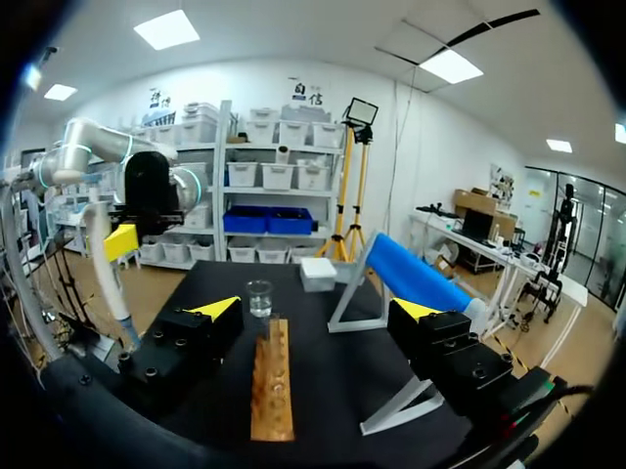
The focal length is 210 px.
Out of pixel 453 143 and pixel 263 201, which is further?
pixel 453 143

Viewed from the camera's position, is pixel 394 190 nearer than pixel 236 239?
No

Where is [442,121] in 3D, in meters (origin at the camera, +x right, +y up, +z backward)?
(1.964, 1.668, -2.481)

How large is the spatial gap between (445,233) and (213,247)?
93.04 inches

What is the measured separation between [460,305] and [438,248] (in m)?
3.320

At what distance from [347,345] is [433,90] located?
3.305 meters

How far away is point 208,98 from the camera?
6.225 feet

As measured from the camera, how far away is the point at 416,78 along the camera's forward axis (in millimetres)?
1999

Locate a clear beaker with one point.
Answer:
(259,296)

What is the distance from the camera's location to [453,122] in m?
2.509

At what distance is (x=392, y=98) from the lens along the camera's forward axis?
7.469 ft

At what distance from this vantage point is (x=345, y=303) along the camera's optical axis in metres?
0.459

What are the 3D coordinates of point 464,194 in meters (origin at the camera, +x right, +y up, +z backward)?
(2.227, 0.502, -2.527)

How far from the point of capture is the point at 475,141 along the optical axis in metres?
2.664

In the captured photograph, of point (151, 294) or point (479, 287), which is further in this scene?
point (479, 287)

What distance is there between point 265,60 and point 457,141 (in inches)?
122.31

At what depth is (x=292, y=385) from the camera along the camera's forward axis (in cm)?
30.9

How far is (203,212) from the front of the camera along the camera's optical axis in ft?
5.801
